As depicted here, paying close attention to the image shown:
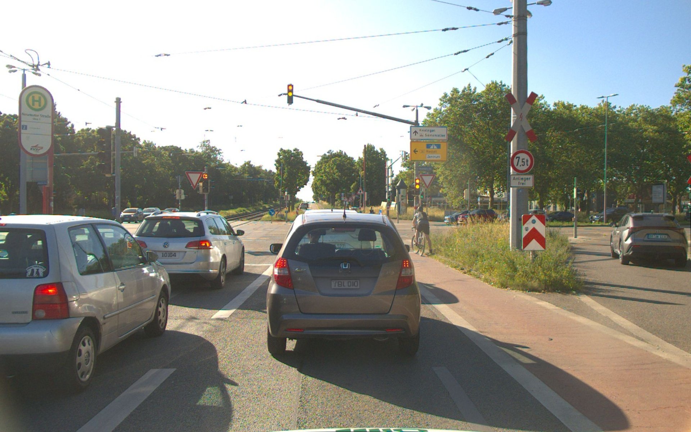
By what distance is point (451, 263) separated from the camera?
17.4 m

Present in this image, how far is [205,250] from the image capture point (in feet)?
35.9

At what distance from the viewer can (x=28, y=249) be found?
474 cm

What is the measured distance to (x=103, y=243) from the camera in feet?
18.3

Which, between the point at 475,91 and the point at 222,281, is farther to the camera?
the point at 475,91

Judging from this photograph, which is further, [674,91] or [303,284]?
[674,91]

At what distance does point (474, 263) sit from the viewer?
15432mm

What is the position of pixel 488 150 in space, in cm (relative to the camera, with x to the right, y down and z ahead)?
(1888, -812, 7982)

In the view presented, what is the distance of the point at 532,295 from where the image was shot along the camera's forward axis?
36.8 feet

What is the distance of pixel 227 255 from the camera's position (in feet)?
39.7

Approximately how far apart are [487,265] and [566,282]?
2.63 m

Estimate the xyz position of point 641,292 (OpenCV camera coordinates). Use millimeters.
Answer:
(5957, 1564, 11919)

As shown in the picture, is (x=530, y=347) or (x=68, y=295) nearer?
(x=68, y=295)

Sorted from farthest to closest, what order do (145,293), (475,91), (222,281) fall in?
1. (475,91)
2. (222,281)
3. (145,293)

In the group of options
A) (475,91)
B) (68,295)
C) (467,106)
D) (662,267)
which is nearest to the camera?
(68,295)

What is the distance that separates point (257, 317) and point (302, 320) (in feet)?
9.43

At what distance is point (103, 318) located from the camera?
516 cm

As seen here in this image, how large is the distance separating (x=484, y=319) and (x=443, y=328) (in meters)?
0.99

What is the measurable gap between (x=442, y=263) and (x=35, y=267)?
531 inches

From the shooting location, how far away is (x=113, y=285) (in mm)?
5340

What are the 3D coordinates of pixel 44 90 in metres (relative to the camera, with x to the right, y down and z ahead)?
(-5.43, -2.05, 10.27)

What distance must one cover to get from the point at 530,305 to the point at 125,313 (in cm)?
689

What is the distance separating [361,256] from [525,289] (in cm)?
594
